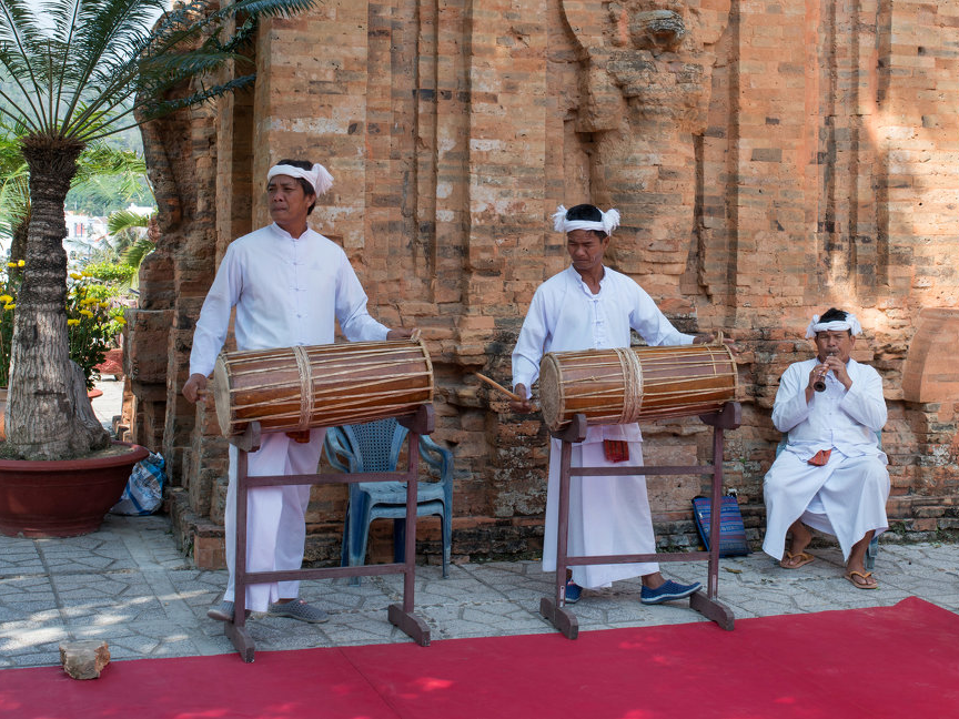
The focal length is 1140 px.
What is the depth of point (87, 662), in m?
4.35
